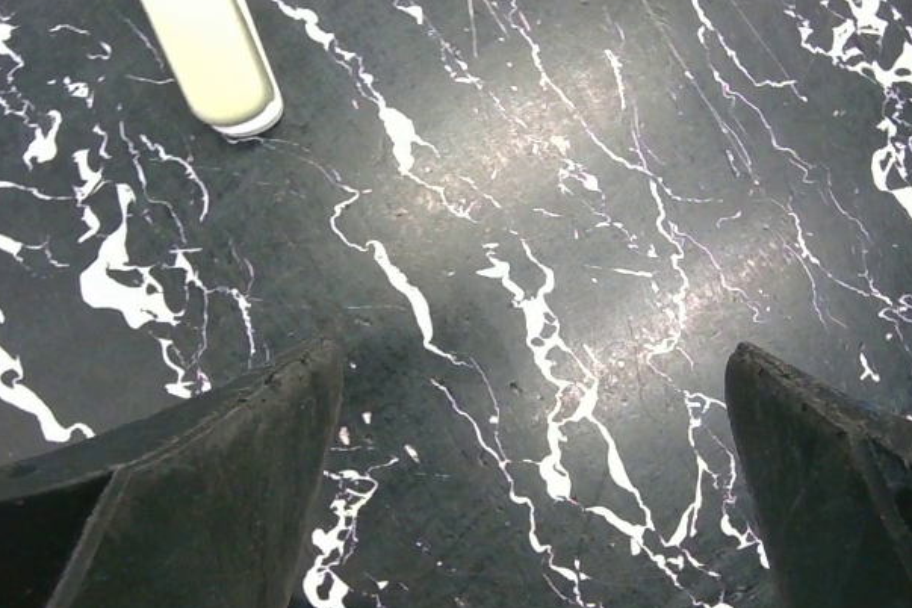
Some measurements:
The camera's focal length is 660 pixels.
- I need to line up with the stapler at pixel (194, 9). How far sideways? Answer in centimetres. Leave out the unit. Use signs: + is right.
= -12
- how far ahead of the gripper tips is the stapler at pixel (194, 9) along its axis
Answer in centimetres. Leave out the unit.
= 13
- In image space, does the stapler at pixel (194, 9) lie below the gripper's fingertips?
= no
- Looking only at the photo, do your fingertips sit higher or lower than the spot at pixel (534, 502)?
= higher
